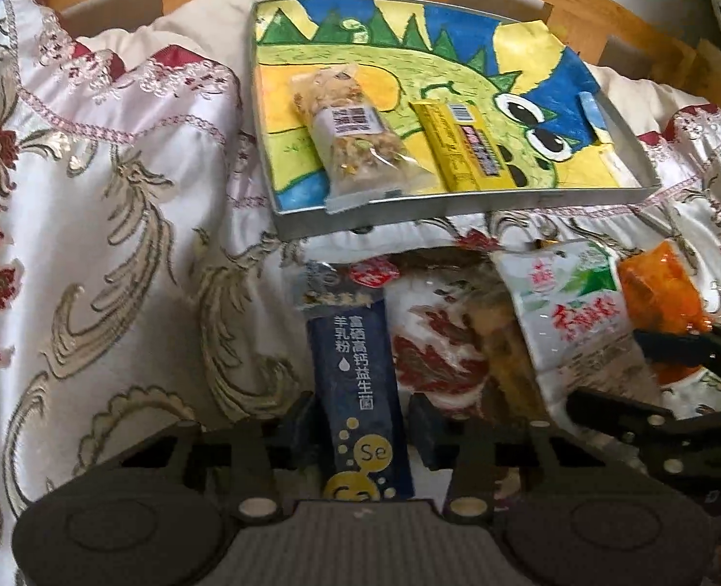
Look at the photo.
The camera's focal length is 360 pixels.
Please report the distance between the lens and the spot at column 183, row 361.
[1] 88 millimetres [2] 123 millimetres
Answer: 2
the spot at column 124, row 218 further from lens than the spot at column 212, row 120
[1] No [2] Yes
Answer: 1
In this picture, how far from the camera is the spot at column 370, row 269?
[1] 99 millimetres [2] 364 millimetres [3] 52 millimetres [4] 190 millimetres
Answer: 4
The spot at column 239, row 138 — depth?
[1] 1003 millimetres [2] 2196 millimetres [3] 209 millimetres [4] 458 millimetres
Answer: 3
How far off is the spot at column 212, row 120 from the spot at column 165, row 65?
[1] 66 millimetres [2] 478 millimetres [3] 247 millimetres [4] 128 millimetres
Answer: 1
